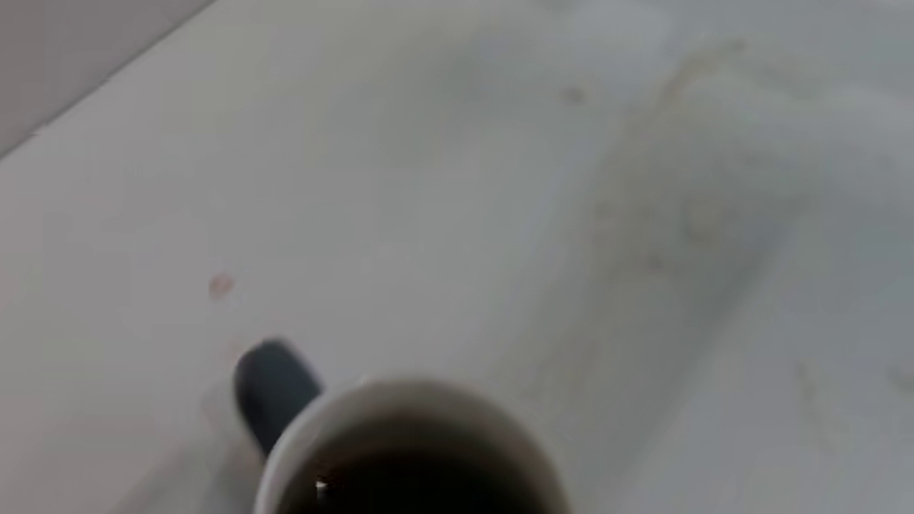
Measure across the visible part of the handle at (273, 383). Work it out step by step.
Real size ≈ 2.9 cm
Opposite edges: (242, 421), (298, 354)
Size in pixels = √((298 - 242)² + (421 - 354)²) = 87 px
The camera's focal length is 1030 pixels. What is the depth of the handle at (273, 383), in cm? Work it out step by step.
Distance from the camera = focal length · real size / size in pixels = 1030 · 2.9 / 87 = 34.3 cm
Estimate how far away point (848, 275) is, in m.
0.40
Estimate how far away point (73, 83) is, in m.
0.46
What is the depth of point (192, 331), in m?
0.39
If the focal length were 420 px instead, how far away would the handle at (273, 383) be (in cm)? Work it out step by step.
Distance from the camera = focal length · real size / size in pixels = 420 · 2.9 / 87 = 14.0 cm
